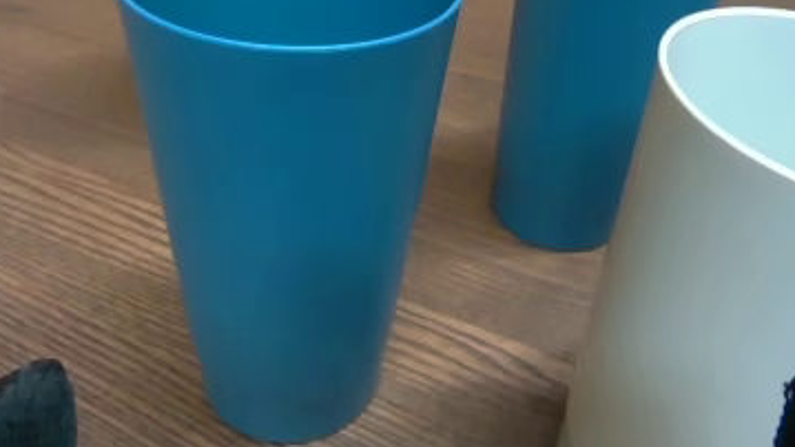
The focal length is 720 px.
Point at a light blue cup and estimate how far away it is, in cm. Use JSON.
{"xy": [291, 5], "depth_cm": 23.6}
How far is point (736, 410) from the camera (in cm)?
17.2
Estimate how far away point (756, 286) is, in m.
0.15
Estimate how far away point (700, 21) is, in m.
0.19
